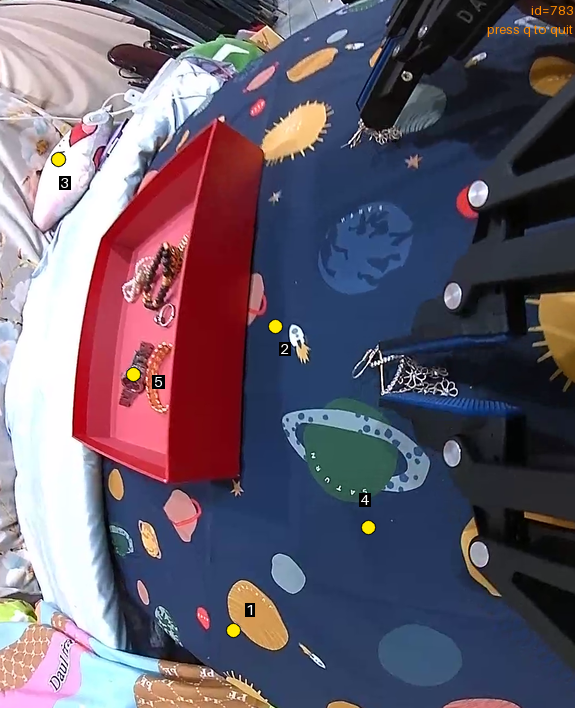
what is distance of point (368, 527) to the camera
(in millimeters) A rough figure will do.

roughly 130 mm

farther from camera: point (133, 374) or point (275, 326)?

point (133, 374)

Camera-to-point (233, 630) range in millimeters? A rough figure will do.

roughly 171 mm

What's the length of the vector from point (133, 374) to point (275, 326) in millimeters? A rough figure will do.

roughly 164 mm

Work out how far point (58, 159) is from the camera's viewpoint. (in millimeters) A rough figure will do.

roughly 746 mm

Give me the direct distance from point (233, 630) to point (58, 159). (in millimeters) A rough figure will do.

roughly 1228 mm

